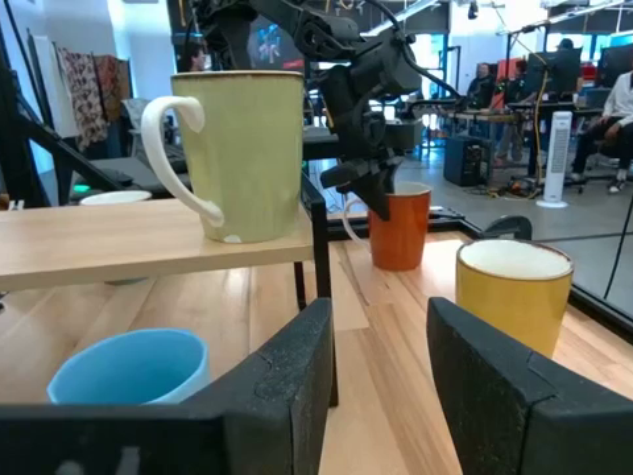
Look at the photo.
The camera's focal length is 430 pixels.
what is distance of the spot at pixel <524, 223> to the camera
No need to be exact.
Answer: 67cm
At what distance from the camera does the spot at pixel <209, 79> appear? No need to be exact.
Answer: 28cm
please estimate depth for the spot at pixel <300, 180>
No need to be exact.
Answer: 34cm
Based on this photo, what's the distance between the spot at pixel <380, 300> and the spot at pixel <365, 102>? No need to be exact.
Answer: 25cm
